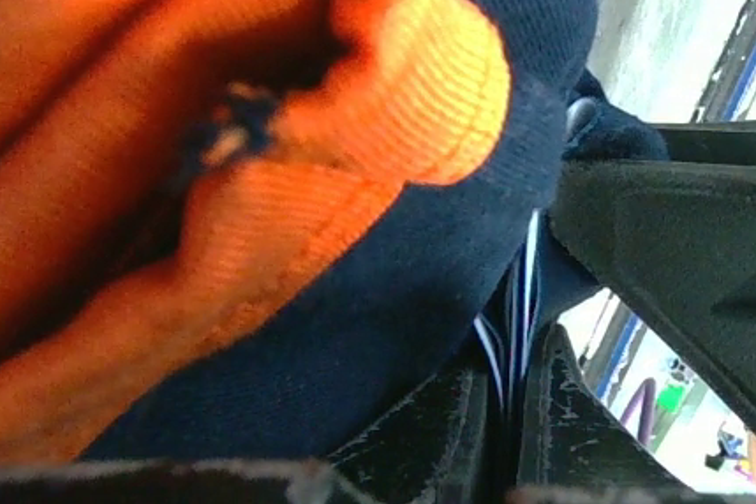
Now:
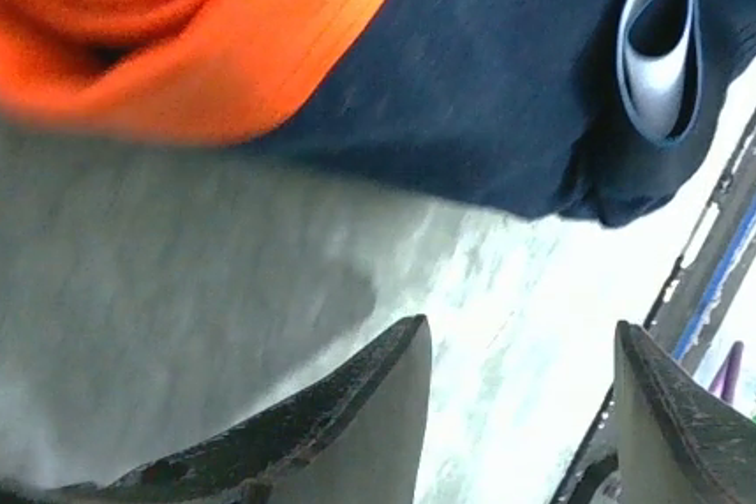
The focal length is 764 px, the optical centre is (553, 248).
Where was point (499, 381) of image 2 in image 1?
out of view
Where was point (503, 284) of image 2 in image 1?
out of view
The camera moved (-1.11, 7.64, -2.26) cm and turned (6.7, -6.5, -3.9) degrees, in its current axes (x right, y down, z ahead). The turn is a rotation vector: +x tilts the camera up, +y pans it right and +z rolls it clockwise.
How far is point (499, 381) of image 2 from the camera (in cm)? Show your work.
In image 1: out of view, so can't triangulate
Depth by eye ≈ 22.6 cm
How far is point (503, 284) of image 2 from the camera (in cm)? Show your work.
In image 1: out of view, so can't triangulate
Depth by eye ≈ 19.8 cm
